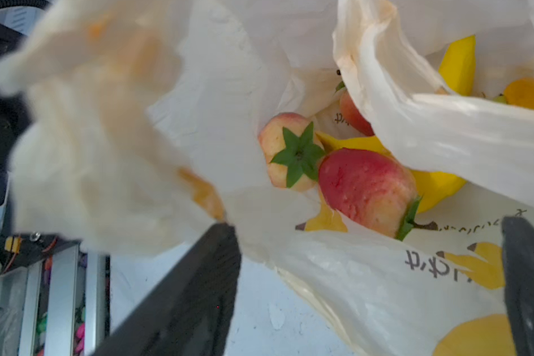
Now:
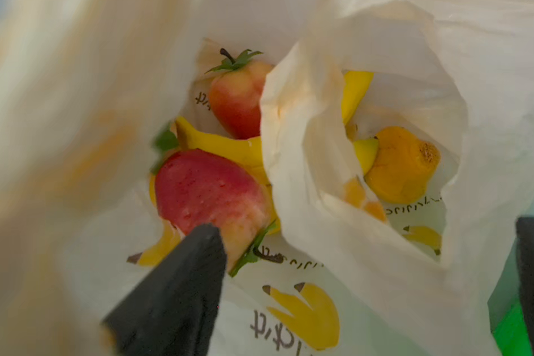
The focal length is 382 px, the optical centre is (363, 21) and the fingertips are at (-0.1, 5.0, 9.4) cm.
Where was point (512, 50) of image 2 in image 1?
out of view
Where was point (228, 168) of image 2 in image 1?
[368, 156]
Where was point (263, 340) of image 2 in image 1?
[420, 271]
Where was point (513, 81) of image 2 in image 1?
out of view
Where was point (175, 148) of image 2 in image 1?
[324, 155]
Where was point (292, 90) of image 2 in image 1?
[354, 32]
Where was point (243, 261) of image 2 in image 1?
[403, 232]
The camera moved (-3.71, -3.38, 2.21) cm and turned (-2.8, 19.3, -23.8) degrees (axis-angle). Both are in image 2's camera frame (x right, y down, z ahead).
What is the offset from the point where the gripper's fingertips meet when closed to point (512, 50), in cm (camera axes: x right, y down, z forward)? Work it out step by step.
In image 1: out of view, so can't triangulate
Estimated depth ≈ 17.8 cm
Right of the camera = (x − centre x) × depth ÷ focal length = (512 − 363) × 17.8 ÷ 382 = 6.9 cm
Down from the camera = (y − centre y) × depth ÷ focal length = (50 − 21) × 17.8 ÷ 382 = 1.4 cm
Offset = (right, down, depth) − fingertips = (6.9, 1.4, 17.8) − (-0.1, 5.0, 9.4) = (7.0, -3.6, 8.4) cm
Between the fingers? no
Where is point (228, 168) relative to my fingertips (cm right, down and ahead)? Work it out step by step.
In image 1: (368, 156)
Lens distortion: small
With the camera's turn undone = (368, 156) rotated by (2.8, -19.3, 23.8) degrees = (183, 108)
Shift in y = 108 − 168 = -60 px
Pixels from centre = 108 − 21 = 87 px
Depth = (focal length × move down − pixels from centre × move ahead) ÷ shift = (382 × (-3.38) − 87 × 2.21) ÷ (-60) = (-1291.16 − 192.27) ÷ (-60) = -1483.43 ÷ (-60) = 24.7 cm
Right of the camera ≈ -8.8 cm
Down from the camera ≈ 9.0 cm
Offset = (right, down, depth) − fingertips = (-8.8, 9.0, 24.7) − (-0.1, 5.0, 9.4) = (-8.7, 4.0, 15.3) cm
Between the fingers? no
